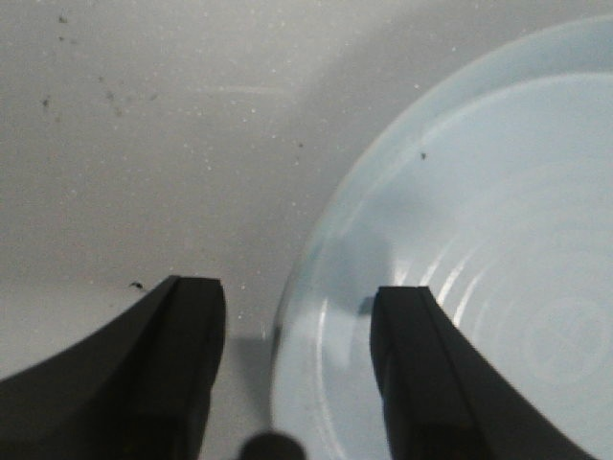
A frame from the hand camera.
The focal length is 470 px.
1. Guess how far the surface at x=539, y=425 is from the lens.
6.9 centimetres
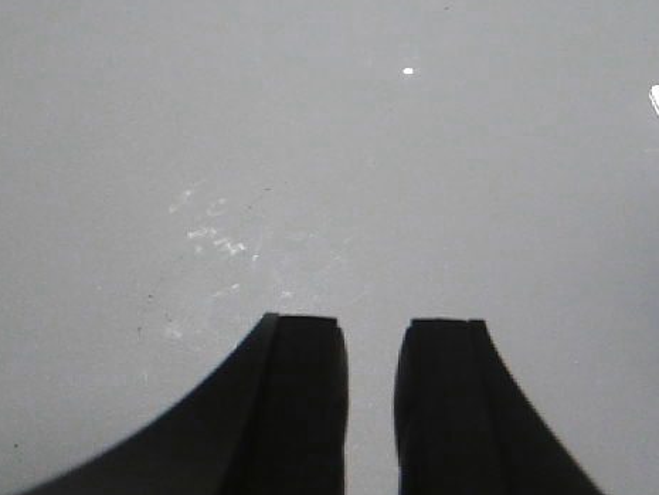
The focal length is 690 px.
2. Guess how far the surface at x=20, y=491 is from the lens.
31.6 centimetres
